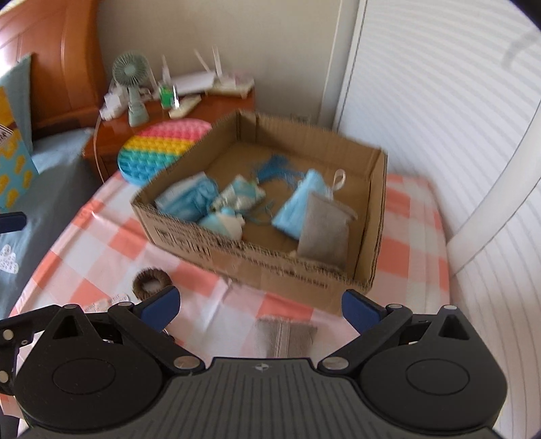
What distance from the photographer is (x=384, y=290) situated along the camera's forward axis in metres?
0.28

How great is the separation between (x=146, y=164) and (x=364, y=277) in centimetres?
37.4

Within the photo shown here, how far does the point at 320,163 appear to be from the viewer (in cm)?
40.5

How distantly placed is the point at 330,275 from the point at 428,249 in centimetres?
22.8

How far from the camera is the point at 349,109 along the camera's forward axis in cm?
78.8

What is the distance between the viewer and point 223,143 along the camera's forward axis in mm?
393

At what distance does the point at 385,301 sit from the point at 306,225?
0.14m

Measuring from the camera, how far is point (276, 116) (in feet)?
3.14

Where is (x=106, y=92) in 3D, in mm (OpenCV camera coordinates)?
(-539, -488, 656)

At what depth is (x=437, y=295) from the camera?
0.885ft

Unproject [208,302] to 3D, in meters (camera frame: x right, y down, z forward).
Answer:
(-0.058, 0.077, 0.266)

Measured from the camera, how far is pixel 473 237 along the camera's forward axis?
26.9 cm

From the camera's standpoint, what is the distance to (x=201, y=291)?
0.899 feet

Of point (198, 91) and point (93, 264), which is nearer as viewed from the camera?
point (93, 264)

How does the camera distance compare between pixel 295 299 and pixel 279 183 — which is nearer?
pixel 295 299

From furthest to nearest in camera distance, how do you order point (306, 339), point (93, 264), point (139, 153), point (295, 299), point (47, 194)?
1. point (47, 194)
2. point (139, 153)
3. point (93, 264)
4. point (295, 299)
5. point (306, 339)

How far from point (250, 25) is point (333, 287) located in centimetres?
87.3

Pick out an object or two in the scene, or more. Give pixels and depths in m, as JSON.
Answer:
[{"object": "scrunchie", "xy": [150, 282], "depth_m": 0.274}, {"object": "rainbow pop mat", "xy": [162, 149], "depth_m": 0.417}, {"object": "box", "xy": [257, 260], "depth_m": 0.225}, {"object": "loose pouch", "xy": [287, 338], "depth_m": 0.229}]
